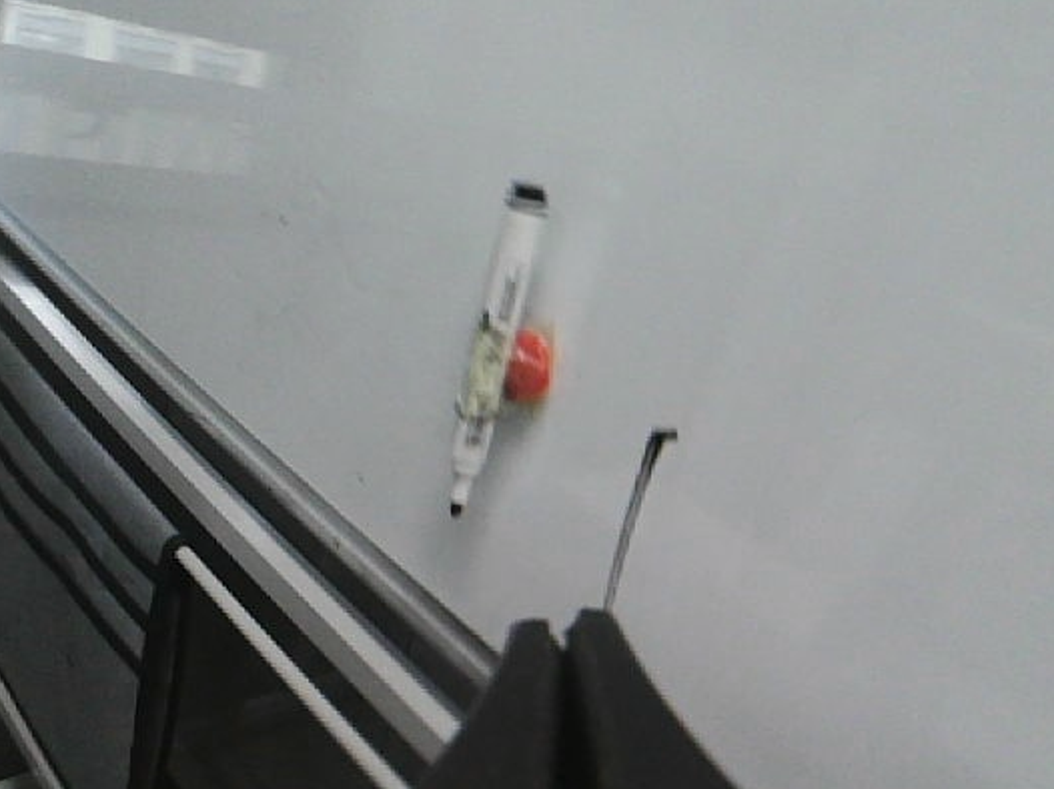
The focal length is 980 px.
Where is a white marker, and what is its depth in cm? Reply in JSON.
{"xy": [513, 257], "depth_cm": 36.3}
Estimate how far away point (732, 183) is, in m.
0.31
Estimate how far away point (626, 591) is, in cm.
35.8
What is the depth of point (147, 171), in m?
0.59
